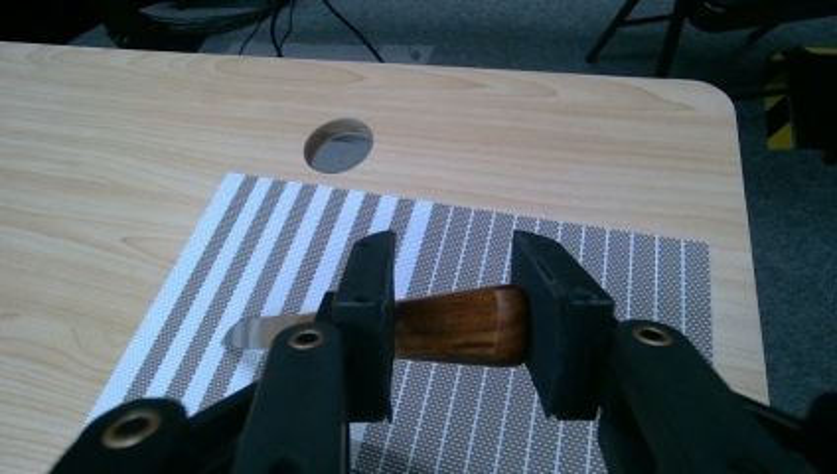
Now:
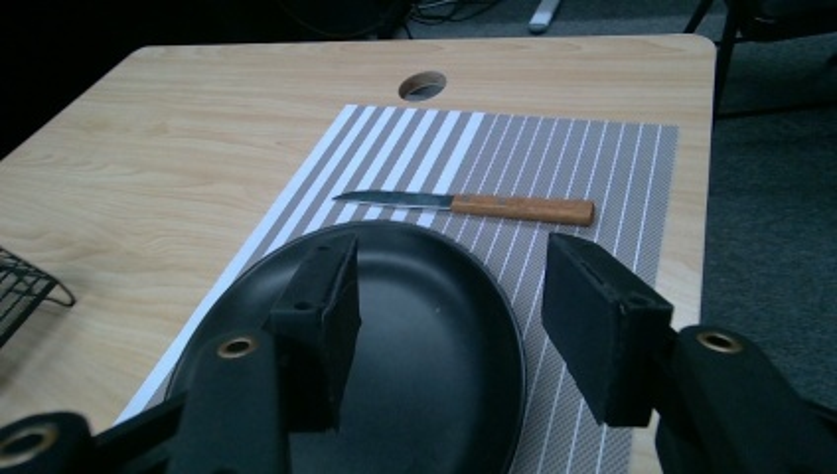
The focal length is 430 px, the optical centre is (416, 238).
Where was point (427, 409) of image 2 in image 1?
out of view
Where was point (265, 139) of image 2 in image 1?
[104, 231]
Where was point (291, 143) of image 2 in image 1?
[144, 241]
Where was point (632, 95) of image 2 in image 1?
[637, 183]
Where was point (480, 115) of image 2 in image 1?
[427, 206]
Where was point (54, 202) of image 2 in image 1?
out of view
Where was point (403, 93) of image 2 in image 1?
[311, 153]
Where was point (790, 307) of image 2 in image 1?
hidden
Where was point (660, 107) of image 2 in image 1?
[677, 206]
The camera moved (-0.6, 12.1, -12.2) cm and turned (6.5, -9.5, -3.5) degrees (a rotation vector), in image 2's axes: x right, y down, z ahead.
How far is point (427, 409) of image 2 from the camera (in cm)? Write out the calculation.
In image 1: out of view, so can't triangulate
Estimated depth ~ 23.6 cm
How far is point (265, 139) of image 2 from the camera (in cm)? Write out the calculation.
In image 1: (104, 231)
Lens distortion: small
With the camera's turn undone = (104, 231) rotated by (-6.5, 9.5, 3.5) degrees = (201, 263)
Shift in y = 263 - 139 = 124 px
Pixels from centre = 263 - 238 = 25 px
Depth = (focal length * move down - pixels from centre * move ahead) / shift = (430 * 12.1 - 25 * (-12.2)) / 124 = (5203 - (-305)) / 124 = 5508 / 124 = 44.4 cm
